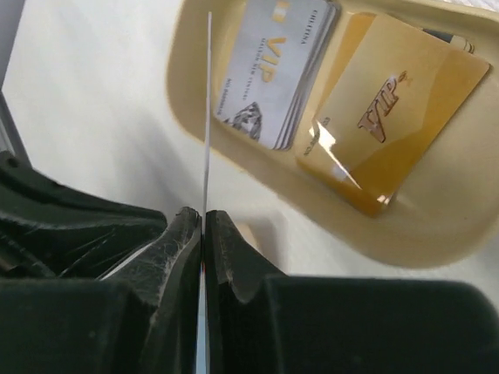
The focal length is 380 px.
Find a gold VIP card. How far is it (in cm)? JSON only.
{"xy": [404, 78], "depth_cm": 16.8}
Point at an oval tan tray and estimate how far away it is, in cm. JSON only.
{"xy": [470, 178], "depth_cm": 15.9}
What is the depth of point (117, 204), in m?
0.273
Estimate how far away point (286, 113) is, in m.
0.211
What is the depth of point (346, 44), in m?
0.184
